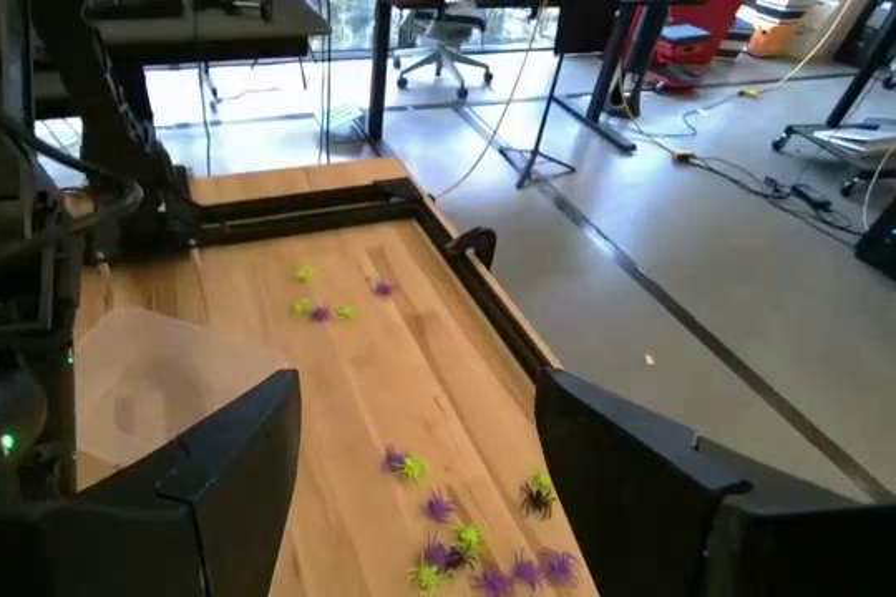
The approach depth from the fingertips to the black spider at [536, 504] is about 27.5 cm.
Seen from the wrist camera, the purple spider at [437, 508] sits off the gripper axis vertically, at 27.1 cm down.
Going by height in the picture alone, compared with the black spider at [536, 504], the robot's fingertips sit higher.
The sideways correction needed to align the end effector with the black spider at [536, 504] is 12.8 cm right.
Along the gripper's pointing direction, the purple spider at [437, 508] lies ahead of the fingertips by 26.8 cm.
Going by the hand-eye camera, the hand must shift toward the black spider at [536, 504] down.
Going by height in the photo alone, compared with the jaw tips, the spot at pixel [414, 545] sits lower.
